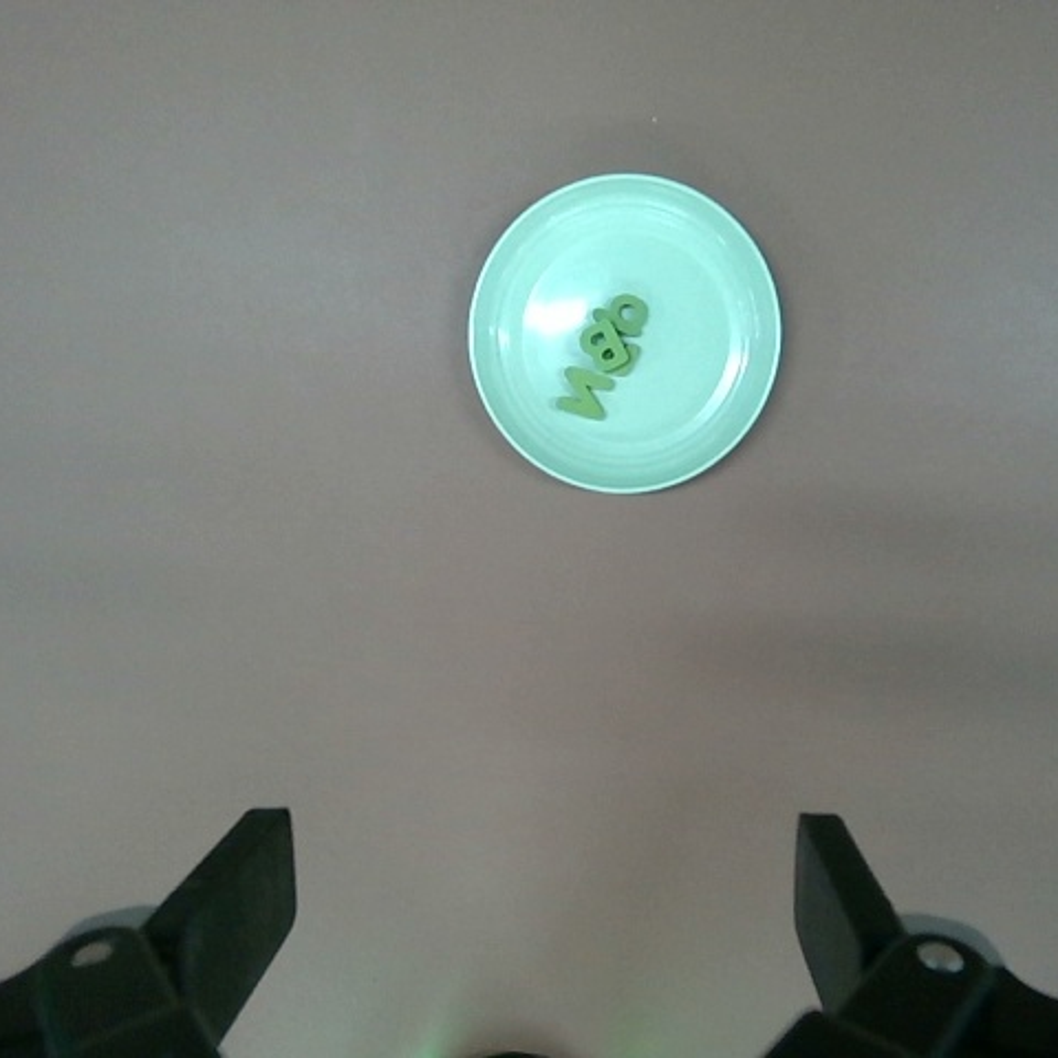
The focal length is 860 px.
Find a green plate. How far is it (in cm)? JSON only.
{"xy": [607, 236], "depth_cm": 55.3}
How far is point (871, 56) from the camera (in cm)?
53.1
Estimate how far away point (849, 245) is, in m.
0.55
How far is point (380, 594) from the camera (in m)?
0.61
